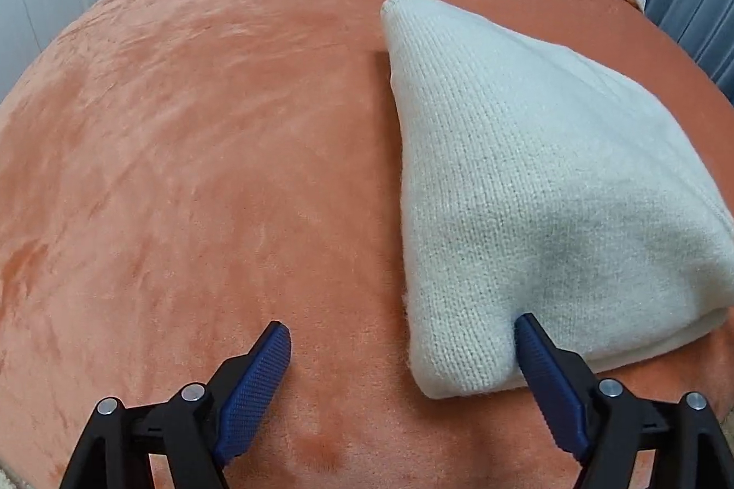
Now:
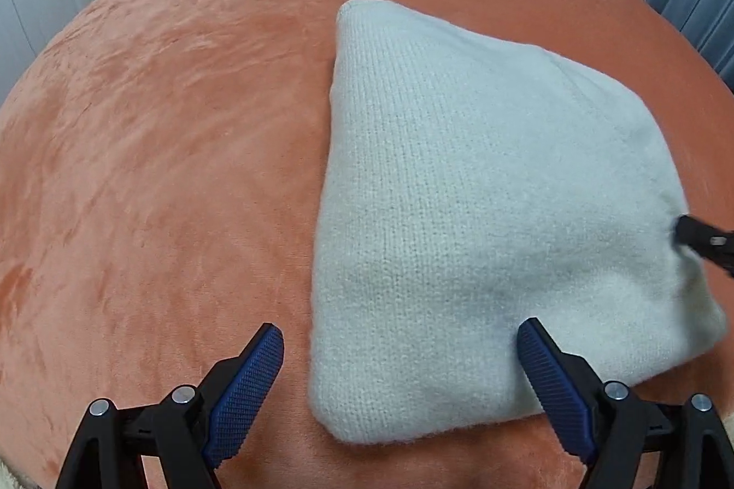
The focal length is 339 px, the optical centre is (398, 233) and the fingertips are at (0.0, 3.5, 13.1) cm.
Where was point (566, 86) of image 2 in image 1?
[596, 81]
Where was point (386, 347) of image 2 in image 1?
[501, 287]
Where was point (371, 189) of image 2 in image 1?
[461, 145]
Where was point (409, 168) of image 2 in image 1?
[494, 123]
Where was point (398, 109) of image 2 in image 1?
[472, 77]
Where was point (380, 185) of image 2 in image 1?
[469, 140]
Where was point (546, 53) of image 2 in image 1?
[573, 53]
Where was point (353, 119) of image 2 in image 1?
[427, 92]
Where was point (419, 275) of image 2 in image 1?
[522, 213]
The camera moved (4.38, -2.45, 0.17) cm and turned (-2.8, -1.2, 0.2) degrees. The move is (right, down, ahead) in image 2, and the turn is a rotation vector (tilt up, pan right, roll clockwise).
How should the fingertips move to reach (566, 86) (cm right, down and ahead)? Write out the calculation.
Same point in image 1: (596, 81)
Lens distortion: too large to triangulate
Depth ≈ 19.6 cm
Right of the camera ≈ 11.5 cm
Down from the camera ≈ -10.1 cm
From the fingertips = (right, down, depth) − fingertips = (11.5, -10.1, 19.6) − (0.0, 3.5, 13.1) = (11.5, -13.6, 6.5) cm
Is that point where the fingertips would close? no
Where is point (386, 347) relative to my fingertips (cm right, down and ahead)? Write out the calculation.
Same point in image 1: (501, 287)
Lens distortion: small
Corrected for the turn = (501, 287) rotated by (2.8, 1.2, -0.2) degrees = (508, 270)
Disparity in x = 508 − 386 = 122 px
Pixels from centre = 508 − 398 = 110 px
Depth = (focal length × move right − pixels from centre × move ahead) / disparity = (339 × 4.38 − 110 × 0.17) / 122 = (1484.82 − 18.7) / 122 = 1466.12 / 122 = 12.0 cm
Right of the camera ≈ -0.5 cm
Down from the camera ≈ 4.2 cm
From the fingertips = (right, down, depth) − fingertips = (-0.5, 4.2, 12.0) − (0.0, 3.5, 13.1) = (-0.5, 0.7, -1.1) cm
Is that point where the fingertips would close? yes
